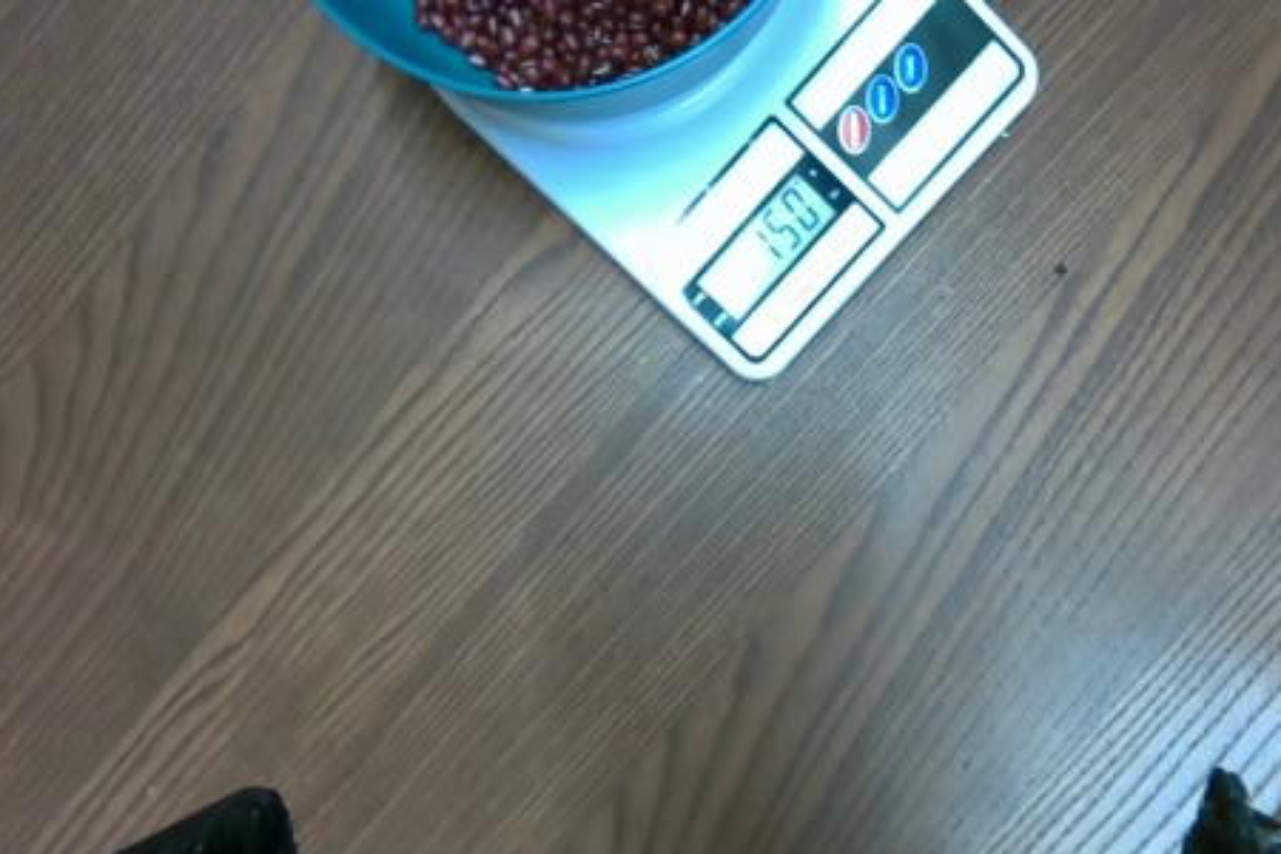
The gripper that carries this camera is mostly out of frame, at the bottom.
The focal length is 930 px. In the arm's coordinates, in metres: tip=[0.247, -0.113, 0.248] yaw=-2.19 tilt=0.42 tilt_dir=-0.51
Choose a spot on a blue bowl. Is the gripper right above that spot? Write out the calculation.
Blue bowl: at (417, 61)
Spot straight below the gripper: (780, 579)
Error right in the image ~ -0.107 m
Error up in the image ~ 0.159 m
Image right, in the arm's axes = (cos(yaw), sin(yaw)) = (cos(-2.19), sin(-2.19)) = (-0.580, -0.814)
Image up, in the arm's axes = (-sin(yaw), cos(yaw)) = (0.814, -0.580)
Move = error right * image right + error up * image up = -0.107 * (-0.580, -0.814) + 0.159 * (0.814, -0.580) = (0.191, -0.005) m
New position = tip + move = (0.247, -0.113) + (0.191, -0.005) = (0.438, -0.118) m
Distance to move = sqrt(0.191**2 + (-0.005)**2) = 0.191 m
Lined up (within 0.02 m)? 0.191 >= 0.02, so no
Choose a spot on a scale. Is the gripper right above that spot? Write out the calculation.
Scale: at (752, 189)
Spot straight below the gripper: (780, 579)
Error right in the image ~ -0.012 m
Error up in the image ~ 0.140 m
Image right, in the arm's axes = (cos(yaw), sin(yaw)) = (cos(-2.19), sin(-2.19)) = (-0.580, -0.814)
Image up, in the arm's axes = (-sin(yaw), cos(yaw)) = (0.814, -0.580)
Move = error right * image right + error up * image up = -0.012 * (-0.580, -0.814) + 0.140 * (0.814, -0.580) = (0.121, -0.071) m
New position = tip + move = (0.247, -0.113) + (0.121, -0.071) = (0.368, -0.184) m
Distance to move = sqrt(0.121**2 + (-0.071)**2) = 0.140 m
Lined up (within 0.02 m)? 0.140 >= 0.02, so no
